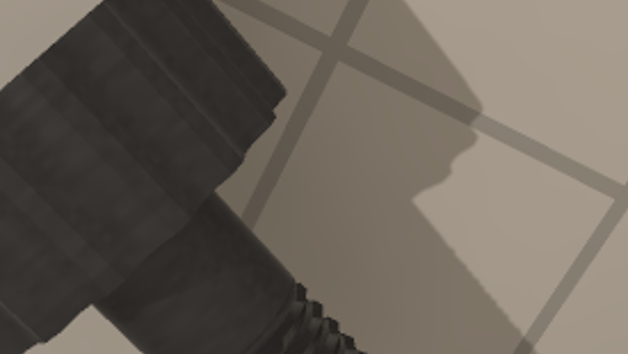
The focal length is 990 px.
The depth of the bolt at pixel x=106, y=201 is 7 centimeters.
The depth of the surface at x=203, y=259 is 9 centimeters.
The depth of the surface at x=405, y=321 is 12 centimeters.
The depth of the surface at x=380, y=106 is 11 centimeters.
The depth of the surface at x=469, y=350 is 12 centimeters.
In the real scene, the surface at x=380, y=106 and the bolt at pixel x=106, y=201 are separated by 4 centimeters, point to point.
